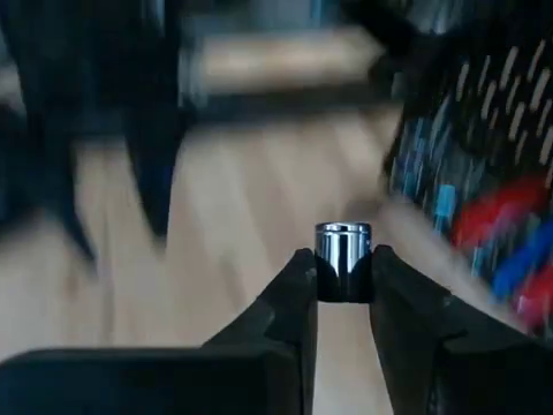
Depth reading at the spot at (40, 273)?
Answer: 319 millimeters.
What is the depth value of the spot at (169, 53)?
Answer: 183 millimeters.
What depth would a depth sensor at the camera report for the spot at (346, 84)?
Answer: 503 millimeters.
